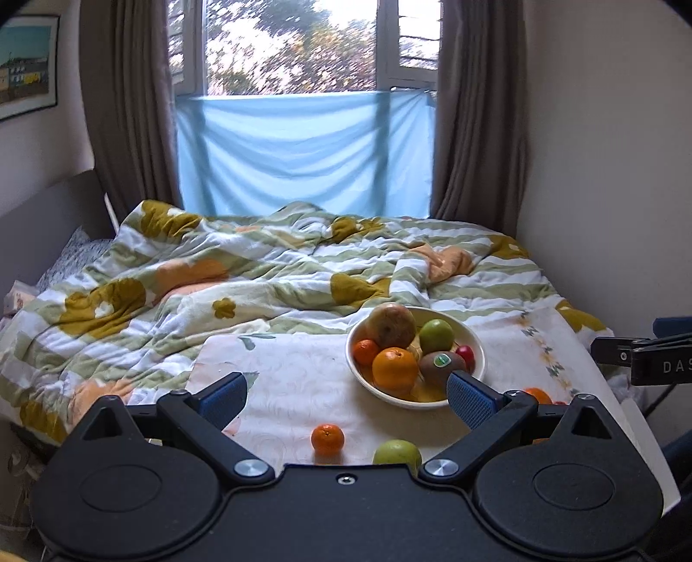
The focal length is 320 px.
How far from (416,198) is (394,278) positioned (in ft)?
2.901

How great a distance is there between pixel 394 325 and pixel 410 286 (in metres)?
0.444

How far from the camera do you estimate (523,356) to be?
455 mm

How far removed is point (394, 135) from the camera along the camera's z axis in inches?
55.75

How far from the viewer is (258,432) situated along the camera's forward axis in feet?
1.159

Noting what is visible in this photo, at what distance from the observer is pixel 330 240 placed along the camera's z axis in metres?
1.217

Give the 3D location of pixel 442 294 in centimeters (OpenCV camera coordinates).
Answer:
(28.5, -2.2, 93.9)

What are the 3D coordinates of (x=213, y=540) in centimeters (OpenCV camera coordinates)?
(-2.3, 4.1, 4.0)

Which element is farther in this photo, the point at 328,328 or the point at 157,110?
the point at 157,110

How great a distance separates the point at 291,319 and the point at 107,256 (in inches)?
28.80

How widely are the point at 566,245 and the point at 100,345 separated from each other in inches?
62.87

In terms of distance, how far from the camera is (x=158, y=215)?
1007mm

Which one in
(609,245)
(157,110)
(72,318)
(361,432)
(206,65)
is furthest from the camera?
(206,65)

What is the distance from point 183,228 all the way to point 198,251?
0.140 m

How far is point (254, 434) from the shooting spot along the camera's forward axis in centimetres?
35.1

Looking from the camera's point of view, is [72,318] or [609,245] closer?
[72,318]

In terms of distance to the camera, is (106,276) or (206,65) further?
(206,65)

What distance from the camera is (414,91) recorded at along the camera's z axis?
1286mm

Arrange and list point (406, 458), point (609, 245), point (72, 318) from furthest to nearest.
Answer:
point (609, 245), point (72, 318), point (406, 458)

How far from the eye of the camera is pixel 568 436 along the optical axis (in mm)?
64

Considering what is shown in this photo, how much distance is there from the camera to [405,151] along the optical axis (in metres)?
1.465

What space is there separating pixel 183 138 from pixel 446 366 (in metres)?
1.596

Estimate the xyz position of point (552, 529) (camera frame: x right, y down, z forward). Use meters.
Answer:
(0.036, 0.040, 0.037)
